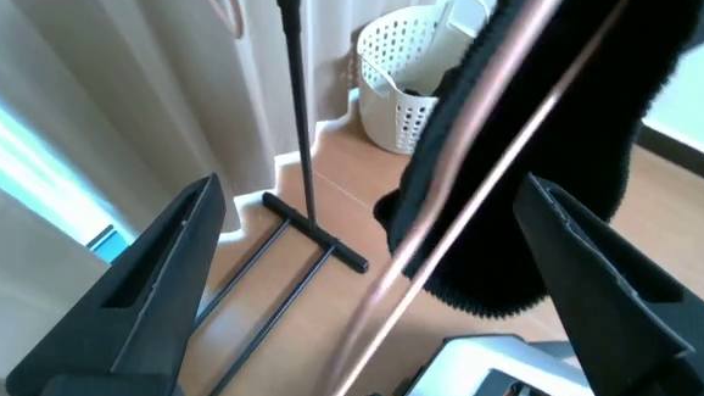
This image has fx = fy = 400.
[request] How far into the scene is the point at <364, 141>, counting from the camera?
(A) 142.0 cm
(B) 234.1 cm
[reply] A
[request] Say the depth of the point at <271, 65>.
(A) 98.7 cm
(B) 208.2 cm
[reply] A
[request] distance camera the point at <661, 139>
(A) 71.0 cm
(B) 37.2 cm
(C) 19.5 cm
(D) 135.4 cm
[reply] D
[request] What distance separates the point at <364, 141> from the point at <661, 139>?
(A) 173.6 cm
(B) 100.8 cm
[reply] B
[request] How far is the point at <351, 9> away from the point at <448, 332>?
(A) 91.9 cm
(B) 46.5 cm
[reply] A
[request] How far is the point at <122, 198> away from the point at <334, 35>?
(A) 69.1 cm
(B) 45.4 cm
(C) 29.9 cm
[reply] A
